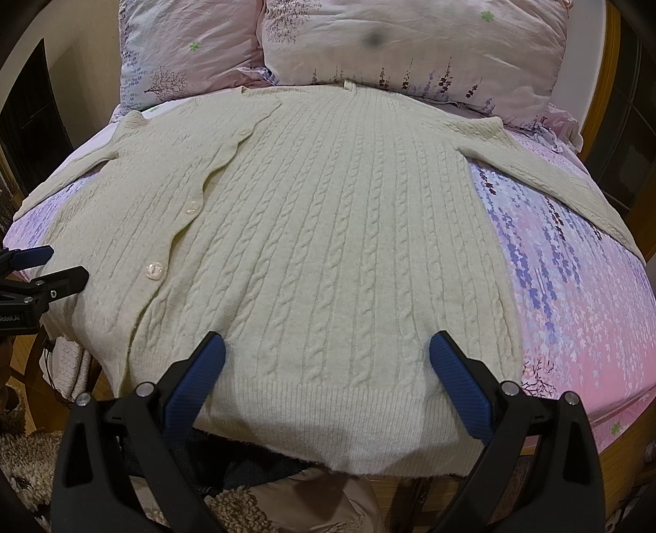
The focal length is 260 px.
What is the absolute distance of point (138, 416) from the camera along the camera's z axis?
1.89 inches

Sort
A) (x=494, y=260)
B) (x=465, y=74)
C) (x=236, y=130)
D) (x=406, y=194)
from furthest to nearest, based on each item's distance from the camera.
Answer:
(x=465, y=74) → (x=236, y=130) → (x=406, y=194) → (x=494, y=260)

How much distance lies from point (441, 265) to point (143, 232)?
0.19 metres

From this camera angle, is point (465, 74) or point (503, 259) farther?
point (465, 74)

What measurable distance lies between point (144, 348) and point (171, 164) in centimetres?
18.1

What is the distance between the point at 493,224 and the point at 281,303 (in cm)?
17.1

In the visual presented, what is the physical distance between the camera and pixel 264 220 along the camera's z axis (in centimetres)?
14.8

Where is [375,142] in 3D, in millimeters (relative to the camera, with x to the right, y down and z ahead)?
(44, -115, 215)

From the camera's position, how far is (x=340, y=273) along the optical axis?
125mm

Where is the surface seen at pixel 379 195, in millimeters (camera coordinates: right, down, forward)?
(34, -47, 163)

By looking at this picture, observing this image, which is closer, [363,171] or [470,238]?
[470,238]

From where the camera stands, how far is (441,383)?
0.298 feet

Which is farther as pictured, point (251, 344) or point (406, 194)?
point (406, 194)

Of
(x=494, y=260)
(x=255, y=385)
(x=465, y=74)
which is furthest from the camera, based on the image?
(x=465, y=74)

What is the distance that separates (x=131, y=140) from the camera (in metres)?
0.26

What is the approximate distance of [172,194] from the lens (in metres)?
0.17

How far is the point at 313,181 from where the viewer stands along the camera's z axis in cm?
17.3

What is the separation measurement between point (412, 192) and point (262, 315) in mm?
128

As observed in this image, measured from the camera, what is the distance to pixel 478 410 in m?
0.06

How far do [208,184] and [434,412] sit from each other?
0.20 meters

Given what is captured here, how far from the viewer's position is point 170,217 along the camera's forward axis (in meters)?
0.15

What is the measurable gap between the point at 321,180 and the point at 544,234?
203mm

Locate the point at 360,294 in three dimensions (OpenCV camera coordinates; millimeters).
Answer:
(15, 13, 118)
